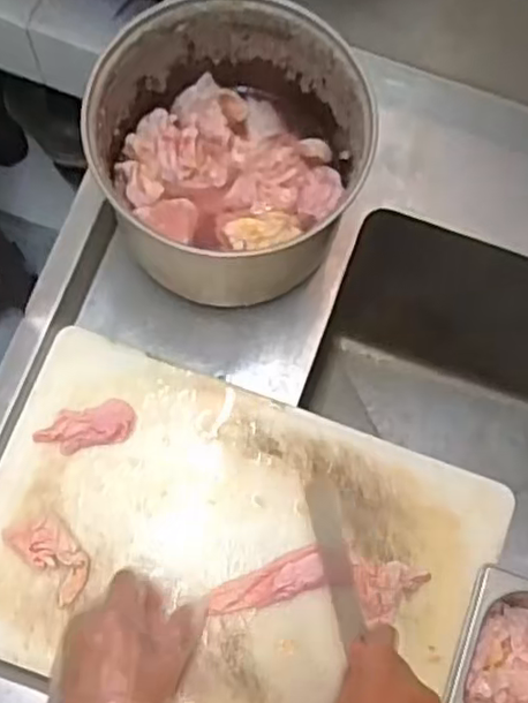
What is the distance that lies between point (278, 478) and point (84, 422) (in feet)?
0.594

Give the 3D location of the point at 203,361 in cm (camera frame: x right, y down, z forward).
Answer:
(-5.8, 1.3, 68.5)

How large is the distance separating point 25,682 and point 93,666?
0.440ft

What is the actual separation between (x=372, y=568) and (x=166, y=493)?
197 mm

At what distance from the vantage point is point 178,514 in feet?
2.060

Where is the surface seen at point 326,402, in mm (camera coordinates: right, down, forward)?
(86, 75, 994)

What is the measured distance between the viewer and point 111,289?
703mm

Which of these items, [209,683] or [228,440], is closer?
[209,683]

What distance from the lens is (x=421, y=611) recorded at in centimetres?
59.3

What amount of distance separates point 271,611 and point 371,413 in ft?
1.443

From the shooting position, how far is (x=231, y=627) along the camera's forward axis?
58.1 centimetres

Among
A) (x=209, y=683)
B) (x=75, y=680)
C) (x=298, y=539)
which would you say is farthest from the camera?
(x=298, y=539)

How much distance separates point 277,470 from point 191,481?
3.10 inches

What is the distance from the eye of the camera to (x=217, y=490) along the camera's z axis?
63.9cm

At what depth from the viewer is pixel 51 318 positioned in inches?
26.85

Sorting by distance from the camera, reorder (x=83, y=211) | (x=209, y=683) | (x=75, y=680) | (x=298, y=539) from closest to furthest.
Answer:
(x=75, y=680) → (x=209, y=683) → (x=298, y=539) → (x=83, y=211)

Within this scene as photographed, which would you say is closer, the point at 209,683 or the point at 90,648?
the point at 90,648

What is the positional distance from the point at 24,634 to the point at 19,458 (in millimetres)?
156

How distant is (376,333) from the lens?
100.8cm

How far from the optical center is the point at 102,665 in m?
0.463

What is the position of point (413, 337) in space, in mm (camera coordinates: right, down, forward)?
(201, -13, 998)

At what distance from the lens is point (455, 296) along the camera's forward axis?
97.3cm
